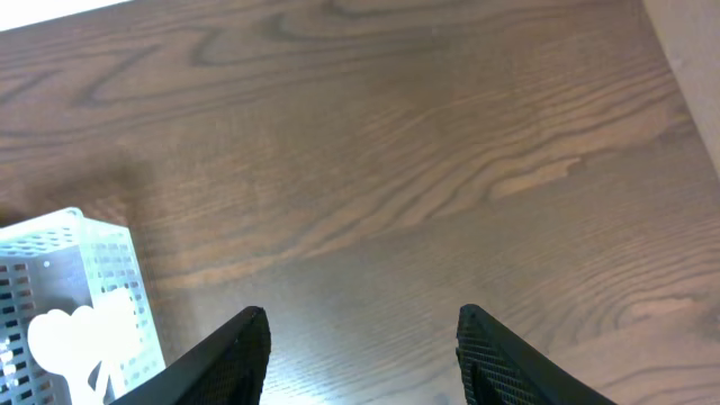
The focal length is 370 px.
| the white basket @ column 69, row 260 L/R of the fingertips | left |
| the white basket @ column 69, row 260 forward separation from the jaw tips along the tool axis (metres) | 0.253 |
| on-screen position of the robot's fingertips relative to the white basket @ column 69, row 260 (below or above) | below |
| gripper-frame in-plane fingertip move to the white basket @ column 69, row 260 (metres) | 0.311 left, then 0.148 down |
